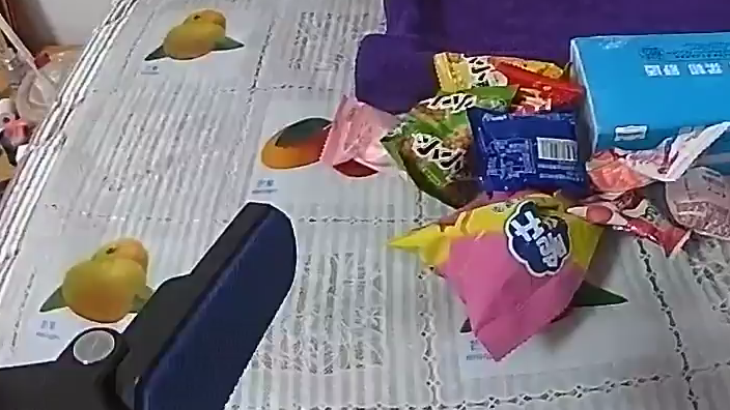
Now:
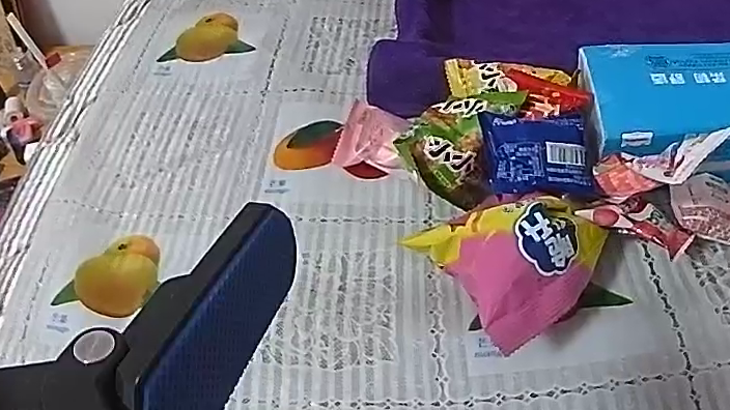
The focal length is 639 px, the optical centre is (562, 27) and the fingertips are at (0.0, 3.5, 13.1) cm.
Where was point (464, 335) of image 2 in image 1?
[456, 337]
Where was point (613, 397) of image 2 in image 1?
[609, 399]
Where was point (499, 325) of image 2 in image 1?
[489, 328]
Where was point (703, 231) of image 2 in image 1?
[700, 227]
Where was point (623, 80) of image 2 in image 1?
[616, 72]
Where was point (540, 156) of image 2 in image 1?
[531, 153]
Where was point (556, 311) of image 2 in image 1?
[548, 312]
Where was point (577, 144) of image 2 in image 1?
[569, 139]
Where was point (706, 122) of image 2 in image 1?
[702, 115]
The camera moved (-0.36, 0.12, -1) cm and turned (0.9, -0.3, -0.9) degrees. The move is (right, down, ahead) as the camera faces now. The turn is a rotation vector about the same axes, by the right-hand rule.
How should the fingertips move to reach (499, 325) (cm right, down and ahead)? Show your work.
Match in image 1: (489, 328)
Lens distortion: too large to triangulate
Depth ≈ 25.5 cm
Right of the camera ≈ -2.7 cm
Down from the camera ≈ 12.9 cm
From the fingertips = (right, down, depth) - fingertips = (-2.7, 12.9, 25.5) - (0.0, 3.5, 13.1) = (-2.7, 9.4, 12.4) cm
If I closed now, would that point be between the fingertips? no
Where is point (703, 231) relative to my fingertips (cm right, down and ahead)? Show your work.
Match in image 1: (700, 227)
Lens distortion: small
Without the rotation = (700, 227) rotated by (-0.9, 0.3, 0.9) degrees = (701, 240)
Shift in y = 240 - 231 = 9 px, too small to triangulate
Depth ≈ 34.1 cm
Right of the camera ≈ 8.0 cm
Down from the camera ≈ 11.5 cm
From the fingertips = (right, down, depth) - fingertips = (8.0, 11.5, 34.1) - (0.0, 3.5, 13.1) = (8.0, 8.0, 21.0) cm
If I closed now, would that point be between the fingertips? no
